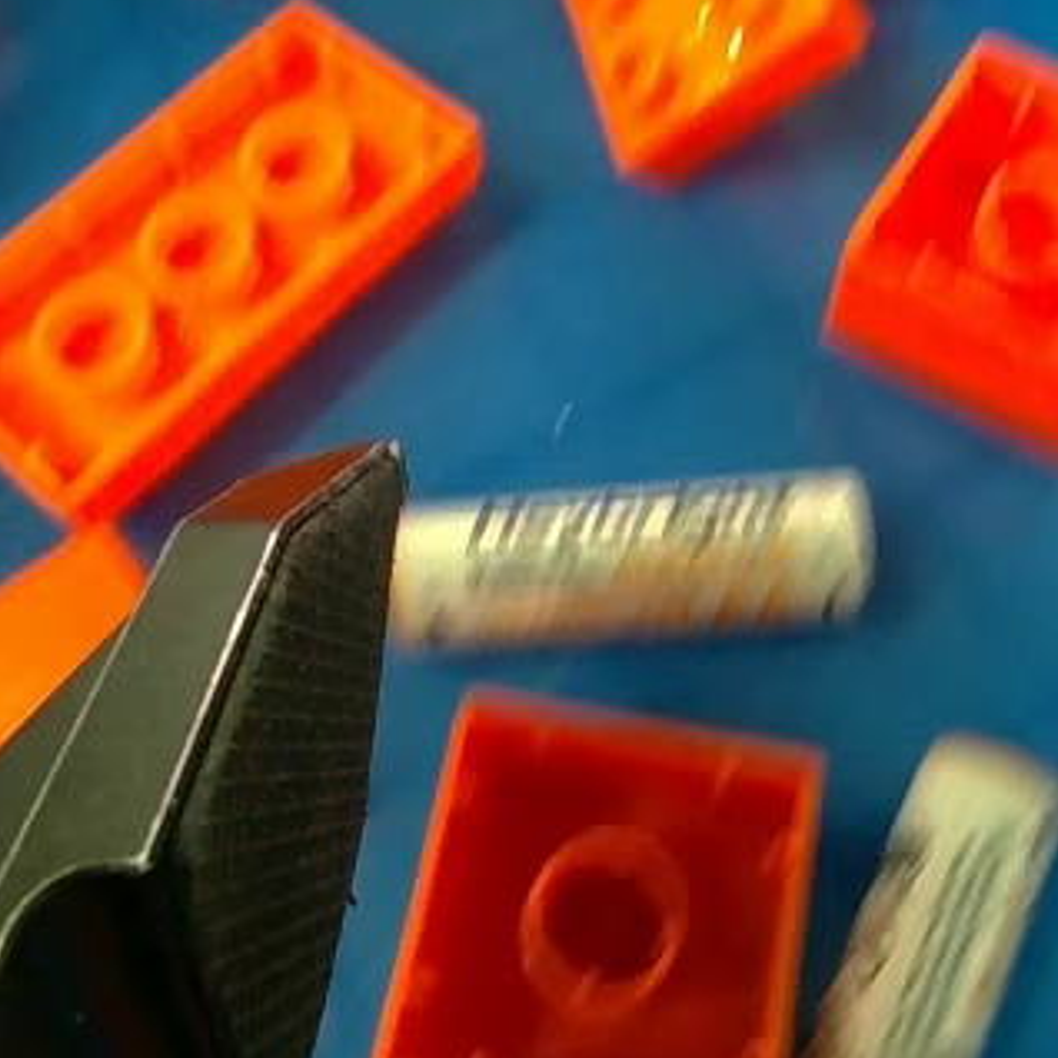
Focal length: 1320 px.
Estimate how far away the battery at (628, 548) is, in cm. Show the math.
True size ≈ 1.5 cm
Opposite edges: (624, 488), (636, 637)
Size in the image = √((636 − 624)² + (637 − 488)²) = 149 px
Depth = focal length × true size ÷ size in the image = 1320 × 1.5 ÷ 149 = 13.3 cm
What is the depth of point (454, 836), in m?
0.114
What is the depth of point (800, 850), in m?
0.114
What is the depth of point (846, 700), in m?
0.131
